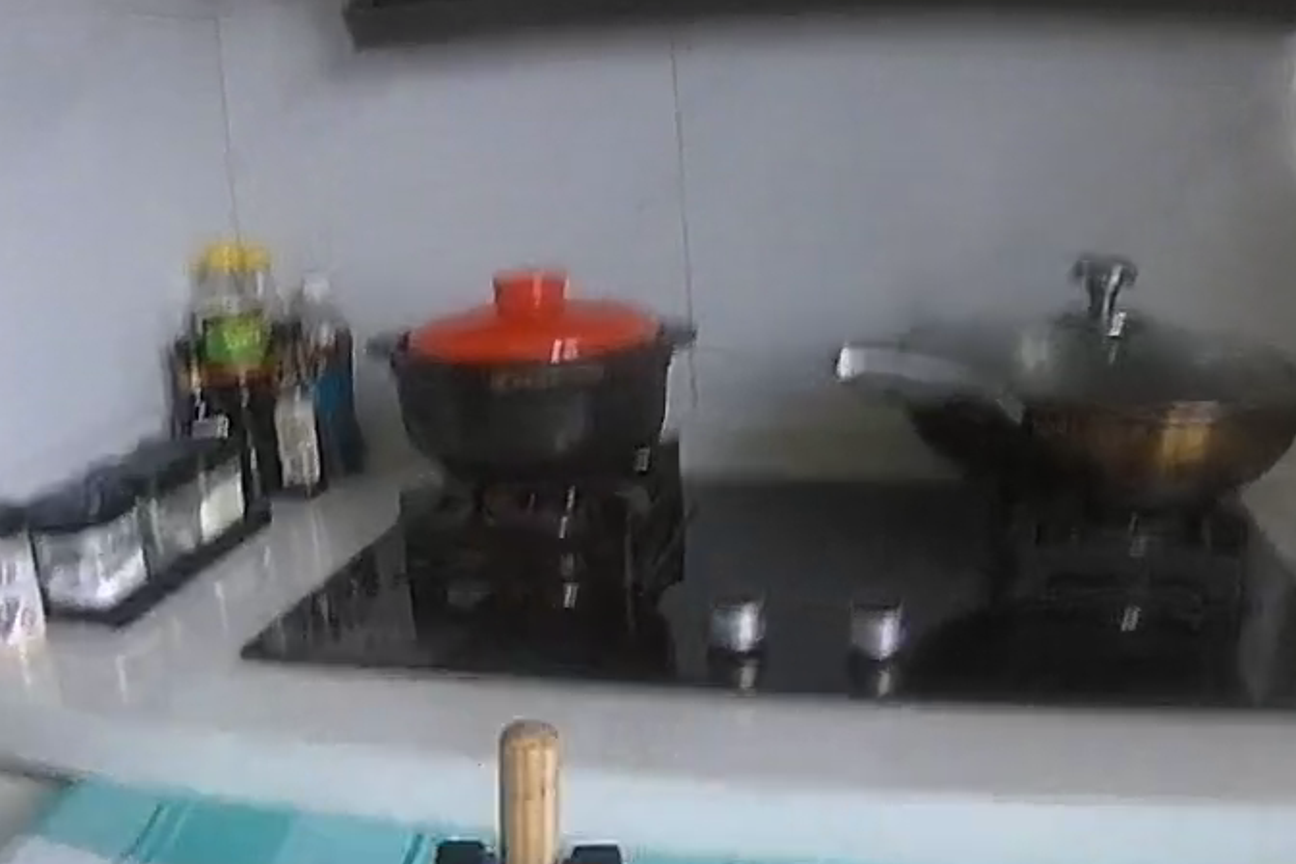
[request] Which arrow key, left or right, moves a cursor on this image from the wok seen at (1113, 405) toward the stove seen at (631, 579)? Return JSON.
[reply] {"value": "left"}
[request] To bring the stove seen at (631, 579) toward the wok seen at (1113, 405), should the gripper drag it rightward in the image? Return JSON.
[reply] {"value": "yes"}
